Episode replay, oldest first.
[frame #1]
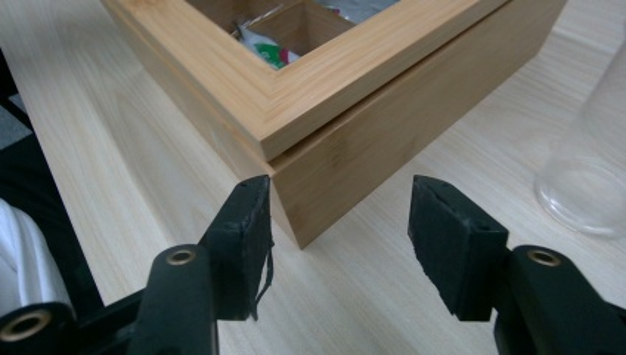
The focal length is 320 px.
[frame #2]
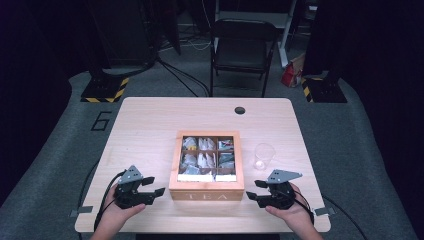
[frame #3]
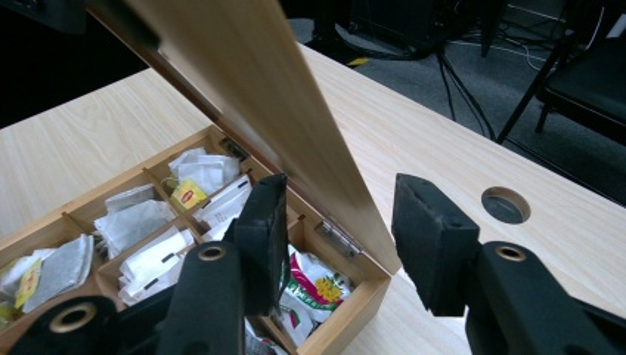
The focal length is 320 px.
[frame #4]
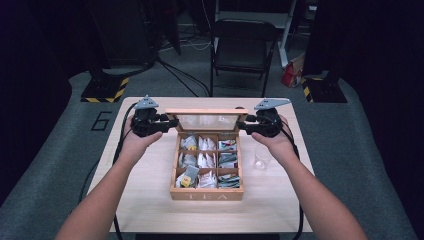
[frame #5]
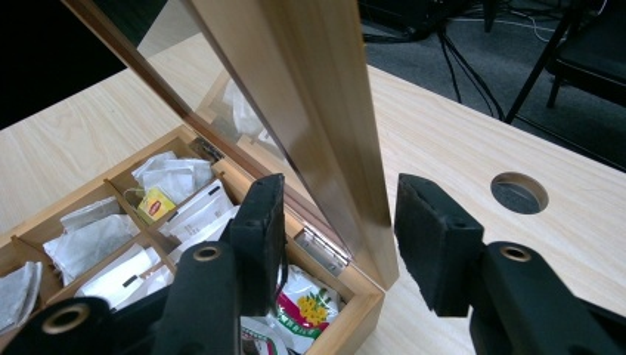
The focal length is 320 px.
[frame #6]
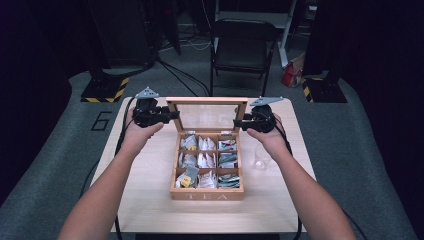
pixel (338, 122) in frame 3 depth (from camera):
44cm
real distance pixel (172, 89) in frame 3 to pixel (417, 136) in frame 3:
38cm
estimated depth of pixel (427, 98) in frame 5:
41cm
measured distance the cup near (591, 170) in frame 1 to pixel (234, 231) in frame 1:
15cm
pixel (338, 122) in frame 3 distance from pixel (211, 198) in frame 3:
23cm
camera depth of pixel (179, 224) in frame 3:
26cm
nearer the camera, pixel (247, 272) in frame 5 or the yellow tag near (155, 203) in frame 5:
Pixel (247, 272) in frame 5
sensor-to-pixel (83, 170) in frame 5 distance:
37cm
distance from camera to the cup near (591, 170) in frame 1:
14cm
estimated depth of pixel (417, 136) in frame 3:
42cm
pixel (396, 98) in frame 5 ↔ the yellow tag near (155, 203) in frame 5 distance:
30cm
